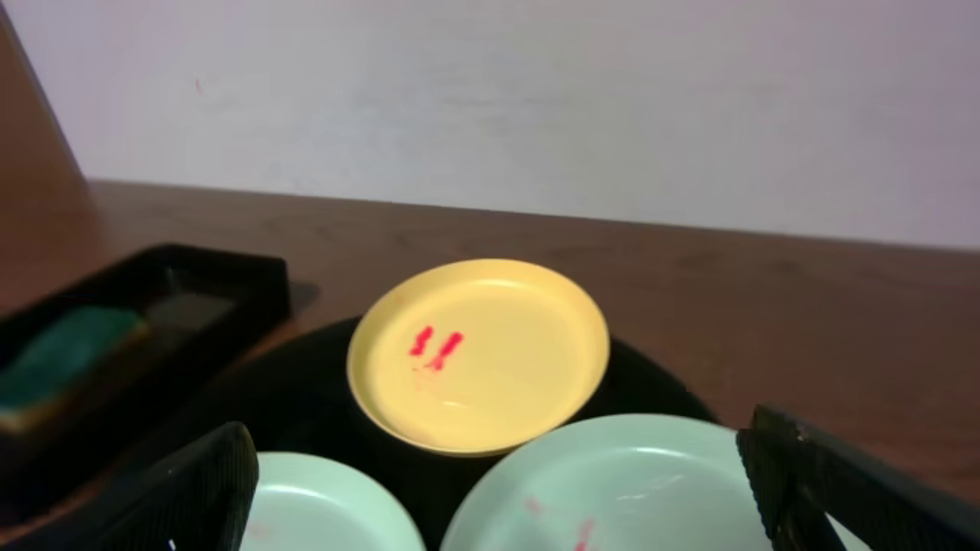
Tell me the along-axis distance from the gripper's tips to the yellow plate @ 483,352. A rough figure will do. 9 in
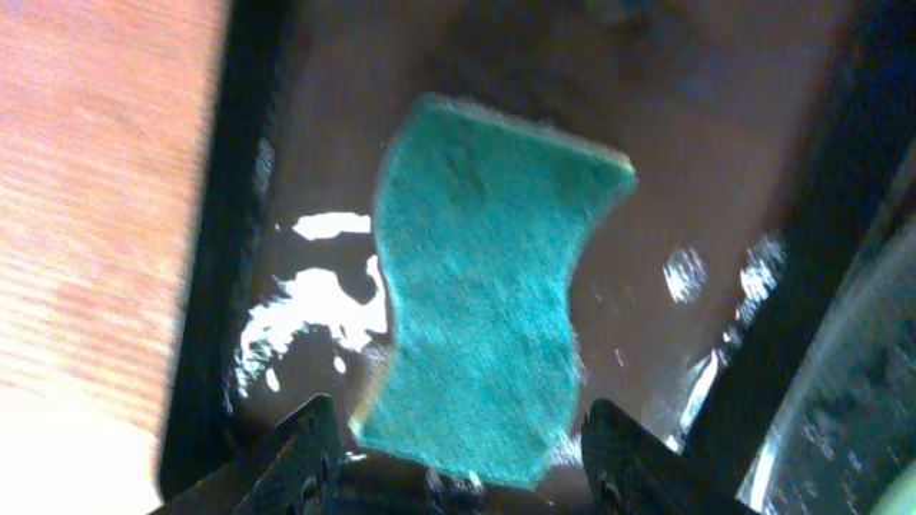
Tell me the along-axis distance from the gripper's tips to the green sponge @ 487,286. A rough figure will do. 3 in
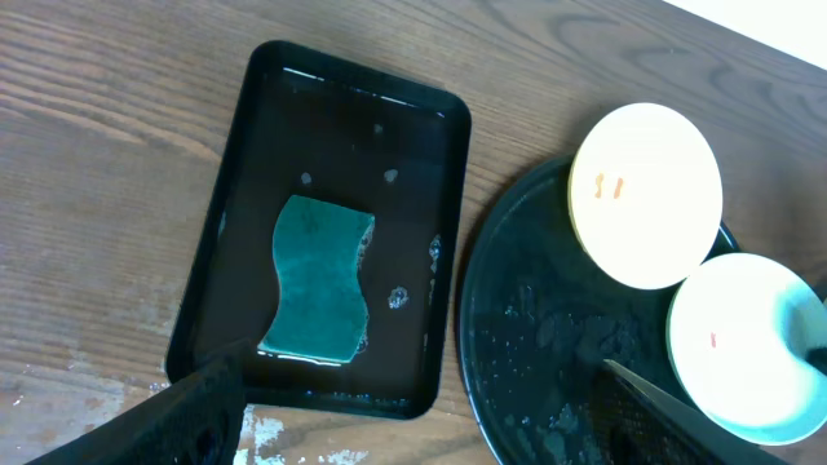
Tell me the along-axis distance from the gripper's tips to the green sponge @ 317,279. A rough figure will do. 8 in
